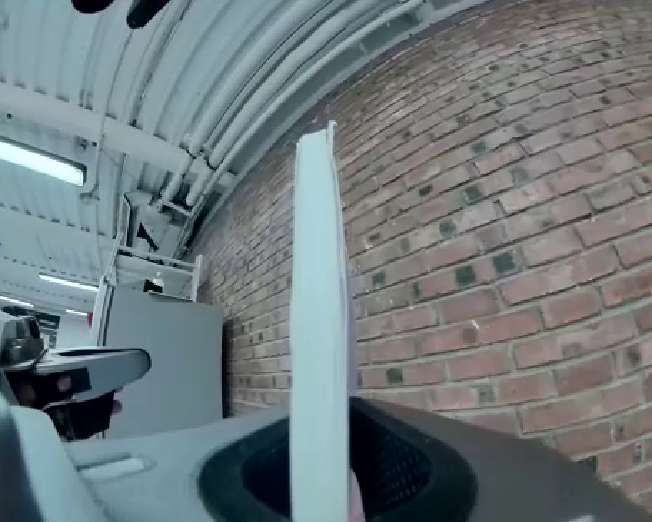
[INFO] the spot at pixel 491,339 vs the spot at pixel 175,349 closest: spot at pixel 491,339
[INFO] the spot at pixel 230,332 vs the spot at pixel 496,375 closest: spot at pixel 496,375
[INFO] the spot at pixel 150,209 vs the spot at pixel 269,323 closest: spot at pixel 269,323
[INFO] depth at the spot at pixel 178,399 (inches): 25.8
[INFO] estimated 3D distance, the spot at pixel 175,349 to the spot at pixel 150,209 (inches): 63.9
